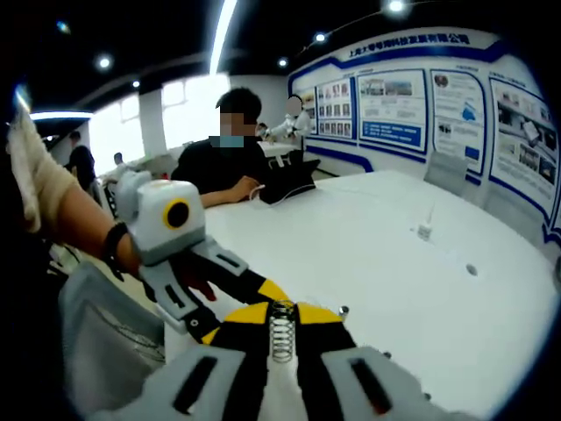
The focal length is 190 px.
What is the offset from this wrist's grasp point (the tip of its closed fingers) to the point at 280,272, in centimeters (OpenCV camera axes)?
(-0.9, 4.1, 20.3)

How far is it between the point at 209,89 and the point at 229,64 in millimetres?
813

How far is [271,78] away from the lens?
3823mm

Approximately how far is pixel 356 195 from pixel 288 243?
377 mm

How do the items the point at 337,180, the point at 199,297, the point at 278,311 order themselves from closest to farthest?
1. the point at 278,311
2. the point at 199,297
3. the point at 337,180

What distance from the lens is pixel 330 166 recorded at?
3559 millimetres

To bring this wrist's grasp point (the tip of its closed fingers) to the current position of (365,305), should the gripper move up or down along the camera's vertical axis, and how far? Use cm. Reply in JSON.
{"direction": "down", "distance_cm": 7.7}

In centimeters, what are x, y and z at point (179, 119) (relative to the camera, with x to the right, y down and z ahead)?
(-245.3, -227.9, 338.4)

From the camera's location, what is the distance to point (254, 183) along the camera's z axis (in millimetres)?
632

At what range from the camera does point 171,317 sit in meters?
0.113

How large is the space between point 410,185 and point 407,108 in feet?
5.629

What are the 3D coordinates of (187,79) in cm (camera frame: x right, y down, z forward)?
(-230.1, -327.5, 302.1)

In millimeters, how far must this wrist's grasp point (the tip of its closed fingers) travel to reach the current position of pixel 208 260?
98

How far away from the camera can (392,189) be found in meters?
0.694

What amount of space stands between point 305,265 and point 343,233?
0.469ft

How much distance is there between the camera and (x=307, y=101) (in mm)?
3527

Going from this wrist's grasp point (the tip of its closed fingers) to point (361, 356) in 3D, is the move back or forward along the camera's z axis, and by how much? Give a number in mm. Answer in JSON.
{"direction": "back", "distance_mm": 78}

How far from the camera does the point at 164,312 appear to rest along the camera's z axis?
4.50 inches

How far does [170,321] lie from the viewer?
11.2 centimetres

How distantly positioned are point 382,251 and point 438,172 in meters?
1.755

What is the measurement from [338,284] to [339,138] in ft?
10.740

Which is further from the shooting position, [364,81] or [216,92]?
[216,92]

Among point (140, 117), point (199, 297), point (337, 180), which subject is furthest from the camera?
point (140, 117)

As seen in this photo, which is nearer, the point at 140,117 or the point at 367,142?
the point at 367,142

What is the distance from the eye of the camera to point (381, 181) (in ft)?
2.554

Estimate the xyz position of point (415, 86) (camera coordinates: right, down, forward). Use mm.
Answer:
(1557, -1544, 1334)

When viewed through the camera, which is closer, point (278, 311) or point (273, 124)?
point (278, 311)
